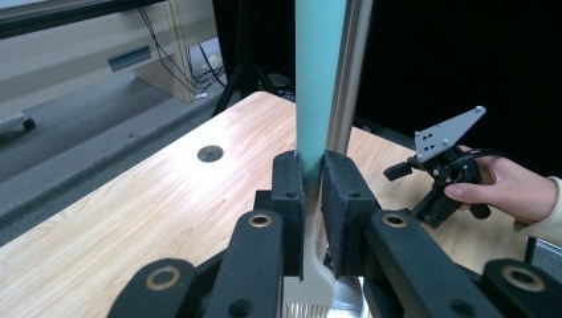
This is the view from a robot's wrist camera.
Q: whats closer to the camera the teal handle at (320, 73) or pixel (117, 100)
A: The teal handle at (320, 73).
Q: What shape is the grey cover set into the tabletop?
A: The grey cover is round.
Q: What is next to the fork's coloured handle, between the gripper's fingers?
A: A shiny metal handle is next to it.
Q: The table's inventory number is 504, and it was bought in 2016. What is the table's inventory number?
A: Number 504
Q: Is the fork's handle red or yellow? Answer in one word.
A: Teal
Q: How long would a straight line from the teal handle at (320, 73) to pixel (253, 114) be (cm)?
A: 60.0 cm.
